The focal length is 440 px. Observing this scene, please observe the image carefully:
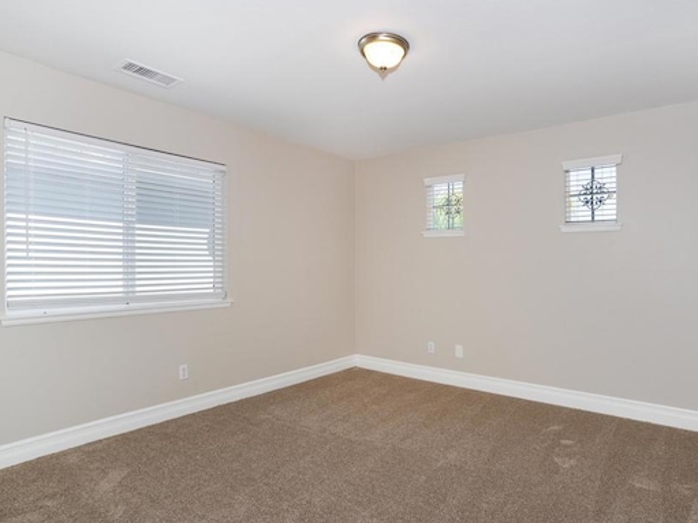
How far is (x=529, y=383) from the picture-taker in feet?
13.4

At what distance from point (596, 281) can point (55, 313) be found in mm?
4163

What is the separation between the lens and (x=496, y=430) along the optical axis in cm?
330

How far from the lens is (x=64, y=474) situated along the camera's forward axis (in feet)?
9.00

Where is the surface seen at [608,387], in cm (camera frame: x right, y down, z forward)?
(224, 108, 364)

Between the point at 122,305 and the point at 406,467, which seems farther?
the point at 122,305

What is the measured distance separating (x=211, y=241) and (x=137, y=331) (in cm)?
99

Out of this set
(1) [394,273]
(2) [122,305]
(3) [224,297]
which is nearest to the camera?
(2) [122,305]

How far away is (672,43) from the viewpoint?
2465 millimetres

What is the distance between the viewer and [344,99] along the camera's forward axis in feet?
11.4

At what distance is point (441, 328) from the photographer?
15.5 feet

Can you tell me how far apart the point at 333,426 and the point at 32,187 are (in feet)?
8.77

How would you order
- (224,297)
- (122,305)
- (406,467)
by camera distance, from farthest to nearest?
1. (224,297)
2. (122,305)
3. (406,467)

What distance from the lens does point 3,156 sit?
292 cm

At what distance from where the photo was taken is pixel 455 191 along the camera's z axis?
15.3 feet

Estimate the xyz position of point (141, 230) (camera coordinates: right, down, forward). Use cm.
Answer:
(-162, -24, 359)

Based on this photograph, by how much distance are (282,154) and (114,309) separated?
2187 millimetres

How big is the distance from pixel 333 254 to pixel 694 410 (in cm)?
369

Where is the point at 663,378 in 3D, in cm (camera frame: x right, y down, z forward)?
(253, 94, 337)

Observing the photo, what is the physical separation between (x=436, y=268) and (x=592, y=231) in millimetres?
1596

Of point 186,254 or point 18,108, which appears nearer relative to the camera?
point 18,108

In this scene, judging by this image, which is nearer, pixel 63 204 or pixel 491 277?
pixel 63 204

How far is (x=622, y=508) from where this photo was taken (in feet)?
7.17
